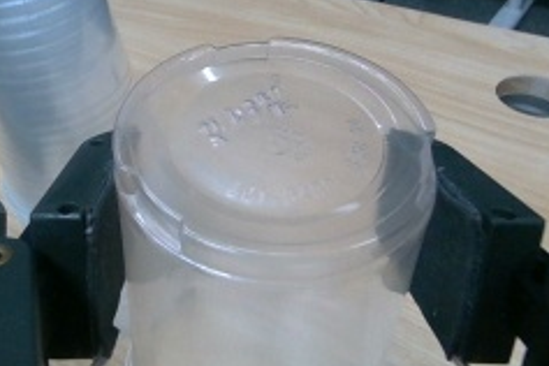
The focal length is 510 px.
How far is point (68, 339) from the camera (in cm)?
7.7
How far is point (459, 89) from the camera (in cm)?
36.9
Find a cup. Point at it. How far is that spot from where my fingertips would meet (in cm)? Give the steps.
Where the fingertips would meet: at (249, 174), depth ≈ 11.2 cm
Cup: at (274, 137), depth ≈ 8.1 cm
Forward = object depth − fingertip depth = 8.1 − 11.2 = -3.1 cm
Right of the fingertips ≈ 0.2 cm
Down from the fingertips ≈ -0.8 cm
Total distance = √(forward² + right² + down²) = √((-3.1)² + 0.2² + (-0.8)²) = 3.2 cm
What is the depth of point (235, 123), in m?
0.08
